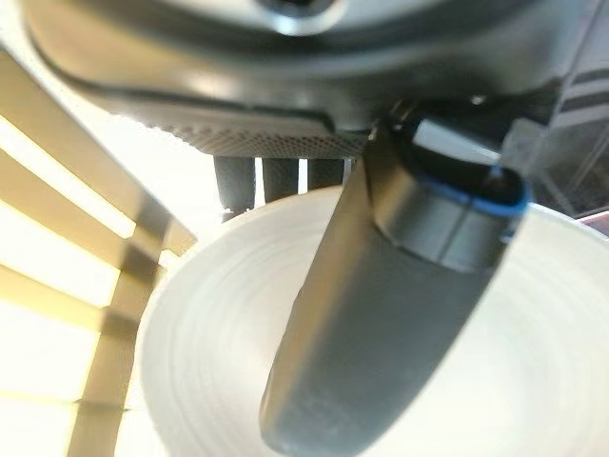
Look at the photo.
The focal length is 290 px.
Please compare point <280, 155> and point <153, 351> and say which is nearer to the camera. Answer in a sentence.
Of the two, point <280, 155> and point <153, 351>, the one nearest the camera is point <280, 155>.

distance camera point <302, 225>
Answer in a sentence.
The distance between the lens and point <302, 225> is 95 mm.

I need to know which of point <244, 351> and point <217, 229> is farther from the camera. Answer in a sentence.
Between point <244, 351> and point <217, 229>, the object deeper in the scene is point <244, 351>.

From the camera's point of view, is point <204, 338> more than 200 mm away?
no

